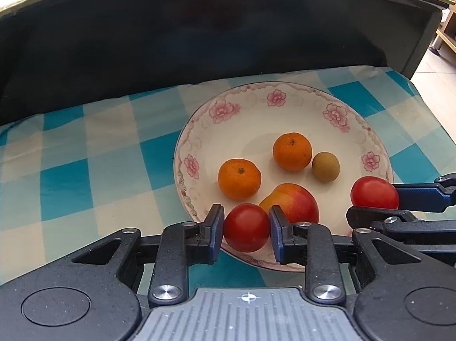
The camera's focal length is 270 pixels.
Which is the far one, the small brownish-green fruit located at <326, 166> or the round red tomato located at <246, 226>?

small brownish-green fruit

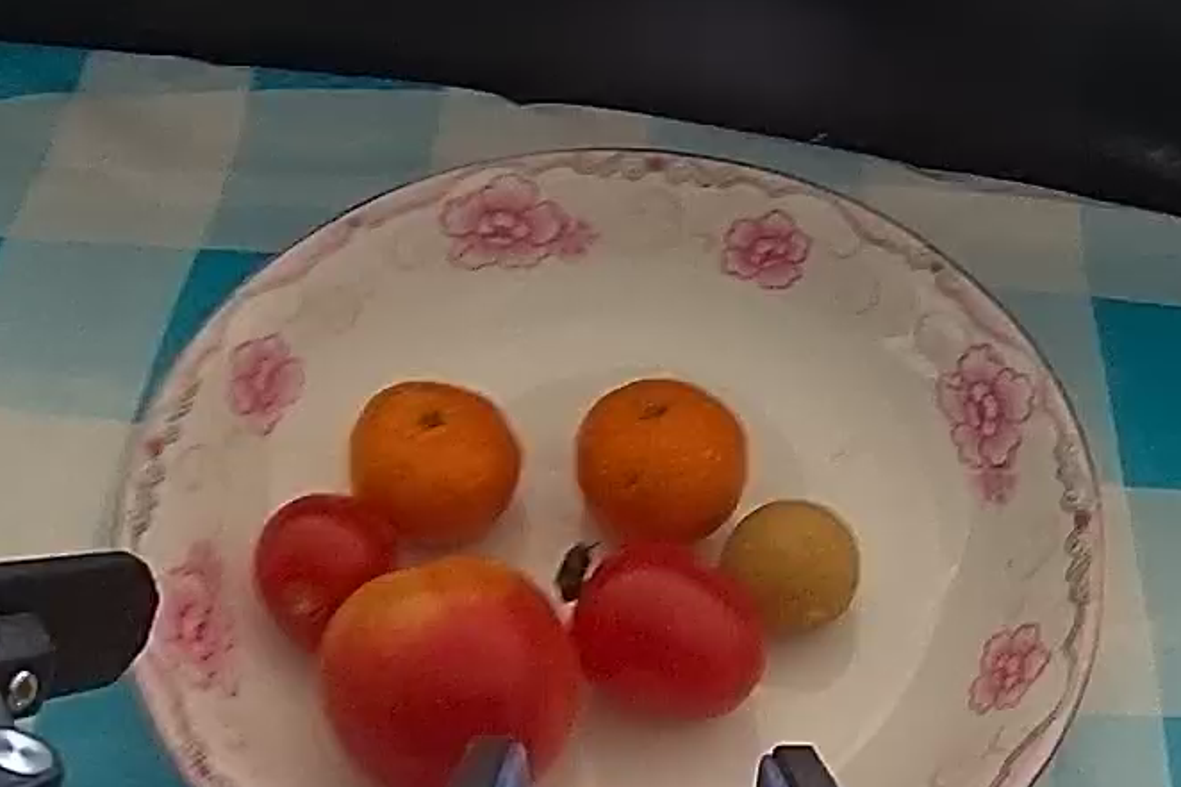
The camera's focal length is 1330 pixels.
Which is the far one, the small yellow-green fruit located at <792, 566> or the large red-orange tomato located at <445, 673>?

small yellow-green fruit

